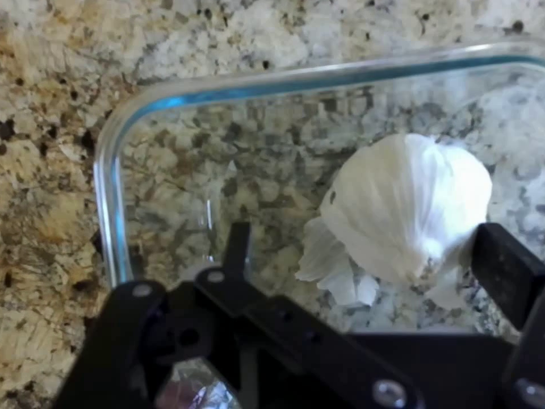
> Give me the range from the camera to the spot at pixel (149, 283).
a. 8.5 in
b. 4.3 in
b.
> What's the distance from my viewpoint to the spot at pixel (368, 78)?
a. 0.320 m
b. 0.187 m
b.
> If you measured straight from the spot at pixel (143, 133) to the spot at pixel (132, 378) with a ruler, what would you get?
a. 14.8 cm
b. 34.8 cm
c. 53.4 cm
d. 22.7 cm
a.
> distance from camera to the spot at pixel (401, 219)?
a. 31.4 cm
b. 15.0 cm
b.
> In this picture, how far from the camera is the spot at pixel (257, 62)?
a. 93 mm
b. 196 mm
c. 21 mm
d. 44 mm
b.
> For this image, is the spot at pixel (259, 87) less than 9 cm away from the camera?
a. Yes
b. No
b.
